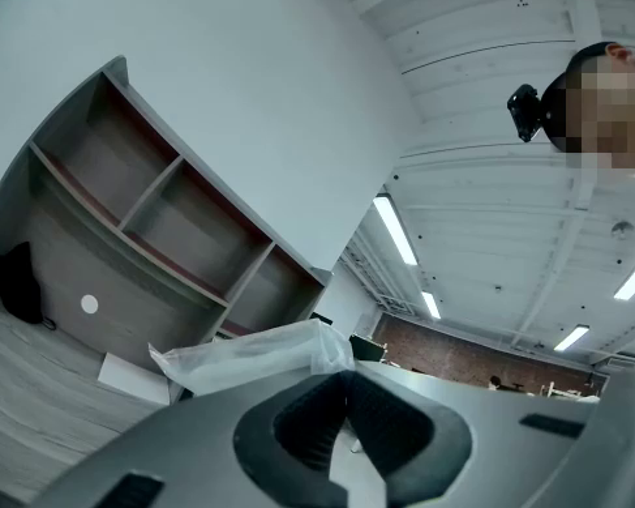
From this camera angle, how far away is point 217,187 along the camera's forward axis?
44.7 cm

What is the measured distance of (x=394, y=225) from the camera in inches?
80.66

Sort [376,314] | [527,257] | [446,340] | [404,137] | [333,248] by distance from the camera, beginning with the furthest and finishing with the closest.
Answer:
[376,314] > [446,340] > [527,257] > [404,137] > [333,248]

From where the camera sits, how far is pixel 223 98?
19.99 inches

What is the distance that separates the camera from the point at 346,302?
488.0 centimetres

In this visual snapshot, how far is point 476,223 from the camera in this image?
1828 millimetres

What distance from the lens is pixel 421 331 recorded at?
14.718ft

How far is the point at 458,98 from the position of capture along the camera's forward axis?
3.443 feet

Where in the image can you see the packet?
(253,353)

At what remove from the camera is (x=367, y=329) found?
5.005m

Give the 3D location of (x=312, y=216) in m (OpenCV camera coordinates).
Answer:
(-0.022, -0.150, 0.779)

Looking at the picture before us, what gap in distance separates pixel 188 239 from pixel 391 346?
5.325 m

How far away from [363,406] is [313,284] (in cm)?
64.2

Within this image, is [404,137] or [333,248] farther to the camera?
[404,137]

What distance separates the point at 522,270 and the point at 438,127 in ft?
7.051

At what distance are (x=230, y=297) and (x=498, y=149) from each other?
6.739 feet

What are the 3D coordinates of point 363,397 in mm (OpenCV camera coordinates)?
(21, 73, 84)

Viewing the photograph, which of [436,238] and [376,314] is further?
[376,314]
